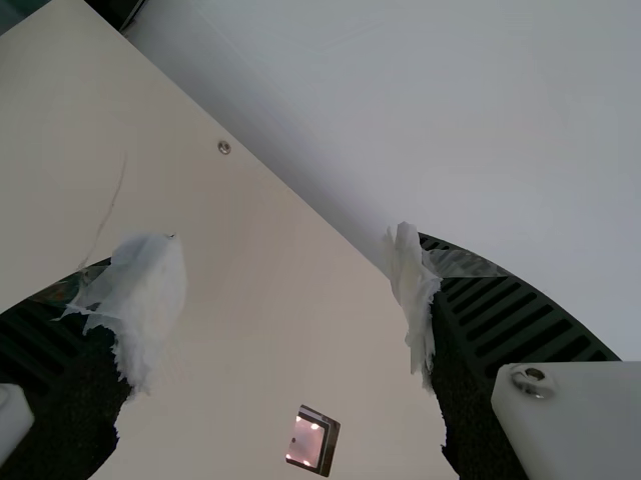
i need the depth for the surface at (x=373, y=454)
(Unit: mm) Just the number.
=> 430
please estimate depth for the surface at (x=193, y=257)
(Unit: mm) Just the number.
=> 320
Between the surface at (x=328, y=274) and the surface at (x=4, y=284), what's the distance (mm)? Just the number.
=> 281
hey which is further back, the surface at (x=4, y=284) or the surface at (x=328, y=274)
=> surface at (x=328, y=274)
